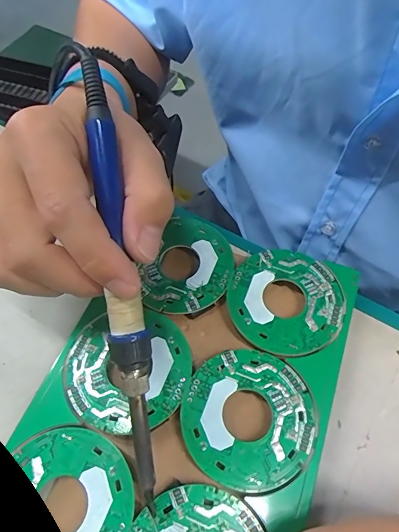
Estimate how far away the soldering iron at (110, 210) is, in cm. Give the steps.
Edges: (54, 64), (155, 516)
Real size across the line of sight ≈ 21.6 cm
Size in the image = sqrt((155 - 54)^2 + (516 - 64)^2) = 463 px
Focal length ≈ 380 px
Distance from the camera = focal length * real size / size in the image = 380 * 21.6 / 463 = 17.7 cm
